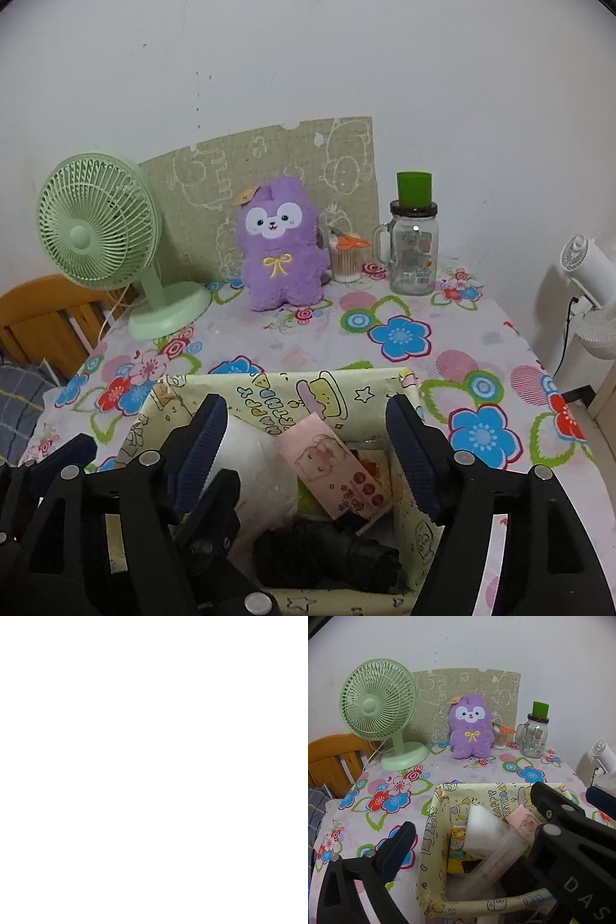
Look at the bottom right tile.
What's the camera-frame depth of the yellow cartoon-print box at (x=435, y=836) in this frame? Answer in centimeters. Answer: I'd estimate 14.3 centimeters.
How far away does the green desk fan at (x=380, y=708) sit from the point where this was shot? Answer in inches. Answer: Roughly 10.8 inches from the viewpoint.
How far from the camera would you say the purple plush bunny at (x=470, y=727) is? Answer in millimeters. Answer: The purple plush bunny at (x=470, y=727) sits about 416 millimeters away.
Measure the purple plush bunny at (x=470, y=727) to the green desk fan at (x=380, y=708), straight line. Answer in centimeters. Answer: They're about 25.4 centimeters apart.
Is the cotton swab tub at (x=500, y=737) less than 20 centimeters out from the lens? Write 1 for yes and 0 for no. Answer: 0
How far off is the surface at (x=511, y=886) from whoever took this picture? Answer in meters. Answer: That's 0.123 meters.
